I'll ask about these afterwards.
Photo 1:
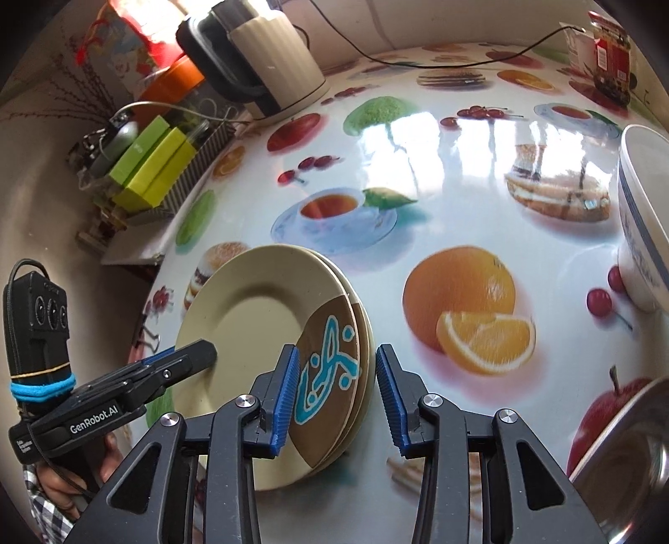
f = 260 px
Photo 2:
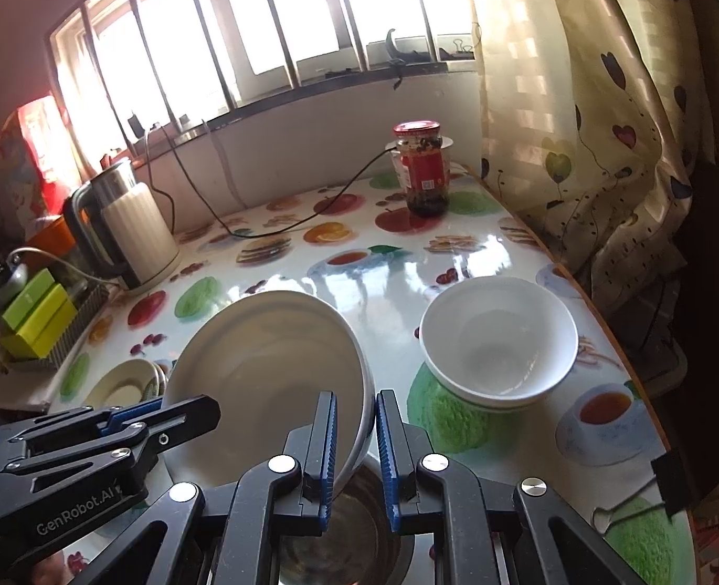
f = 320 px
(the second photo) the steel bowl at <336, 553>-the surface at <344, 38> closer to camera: steel bowl at <336, 553>
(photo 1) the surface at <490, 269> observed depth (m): 0.13
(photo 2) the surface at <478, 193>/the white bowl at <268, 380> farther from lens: surface at <478, 193>
